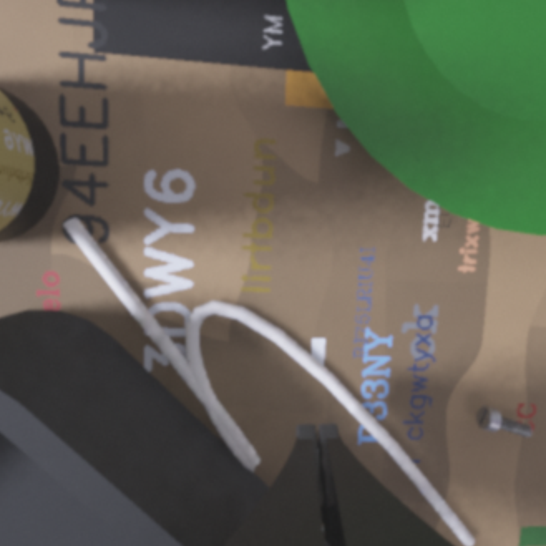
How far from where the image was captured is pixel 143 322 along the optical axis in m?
0.137

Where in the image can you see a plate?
(531, 0)

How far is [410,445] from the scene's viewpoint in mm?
151

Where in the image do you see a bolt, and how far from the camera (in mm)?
(495, 422), 141 mm

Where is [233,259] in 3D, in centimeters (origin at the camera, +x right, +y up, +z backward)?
(-1.5, 0.5, -14.1)

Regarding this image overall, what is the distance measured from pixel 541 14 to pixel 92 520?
0.255m

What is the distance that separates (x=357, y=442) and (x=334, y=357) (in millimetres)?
38

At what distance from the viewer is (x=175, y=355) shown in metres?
0.139

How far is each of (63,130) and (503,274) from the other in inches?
6.85

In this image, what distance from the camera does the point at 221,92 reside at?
5.28 inches

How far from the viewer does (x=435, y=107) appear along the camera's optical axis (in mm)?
127

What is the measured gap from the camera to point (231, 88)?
0.440ft

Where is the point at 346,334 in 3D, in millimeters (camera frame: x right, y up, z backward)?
(29, -25, -145)

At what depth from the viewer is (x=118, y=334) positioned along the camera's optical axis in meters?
0.143

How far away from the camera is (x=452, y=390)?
0.149m
